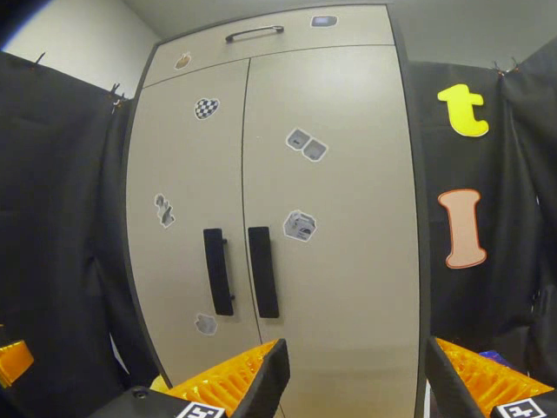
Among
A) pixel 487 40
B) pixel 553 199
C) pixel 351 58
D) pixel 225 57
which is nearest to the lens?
pixel 351 58

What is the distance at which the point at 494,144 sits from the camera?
0.821 metres

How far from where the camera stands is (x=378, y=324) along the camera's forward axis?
0.350 metres

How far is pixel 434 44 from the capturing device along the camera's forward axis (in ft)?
3.064

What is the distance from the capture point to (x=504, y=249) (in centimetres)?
77.5

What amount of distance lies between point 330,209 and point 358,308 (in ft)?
0.549

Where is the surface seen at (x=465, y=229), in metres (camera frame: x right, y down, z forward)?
(0.645, 0.078, 0.803)

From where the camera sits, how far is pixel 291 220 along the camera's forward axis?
15.61 inches

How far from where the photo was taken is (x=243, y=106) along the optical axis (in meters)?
0.432

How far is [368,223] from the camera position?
364mm

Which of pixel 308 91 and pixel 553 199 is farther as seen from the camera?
pixel 553 199

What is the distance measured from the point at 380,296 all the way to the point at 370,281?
29mm

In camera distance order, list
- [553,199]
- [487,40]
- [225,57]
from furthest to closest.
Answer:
1. [487,40]
2. [553,199]
3. [225,57]

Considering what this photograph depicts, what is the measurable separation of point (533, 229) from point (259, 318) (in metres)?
1.002

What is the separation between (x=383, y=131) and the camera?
364 mm

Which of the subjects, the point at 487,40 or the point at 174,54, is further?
the point at 487,40

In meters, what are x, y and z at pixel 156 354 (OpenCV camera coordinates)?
(-0.287, 0.333, 0.477)

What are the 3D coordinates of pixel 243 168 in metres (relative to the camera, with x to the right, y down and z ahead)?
(-0.055, -0.071, 0.423)

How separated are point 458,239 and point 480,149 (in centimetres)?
41.7

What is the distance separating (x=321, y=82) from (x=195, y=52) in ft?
0.991

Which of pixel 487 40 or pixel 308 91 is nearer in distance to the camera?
pixel 308 91

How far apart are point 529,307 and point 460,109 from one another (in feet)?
3.118

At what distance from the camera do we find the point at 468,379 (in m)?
0.074
